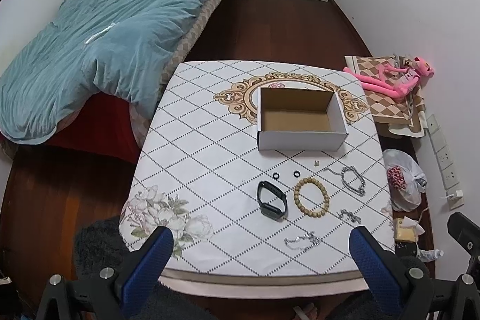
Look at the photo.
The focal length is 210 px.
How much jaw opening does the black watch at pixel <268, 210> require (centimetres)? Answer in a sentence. Side to side, the width of the black watch at pixel <268, 210> is about 5.4 centimetres.
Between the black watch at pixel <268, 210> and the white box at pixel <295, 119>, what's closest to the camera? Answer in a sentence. Of the two, the black watch at pixel <268, 210> and the white box at pixel <295, 119>, the one nearest the camera is the black watch.
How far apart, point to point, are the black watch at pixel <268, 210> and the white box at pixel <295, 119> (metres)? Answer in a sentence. distance from the black watch at pixel <268, 210> to the white box at pixel <295, 119> is roughly 0.203 metres
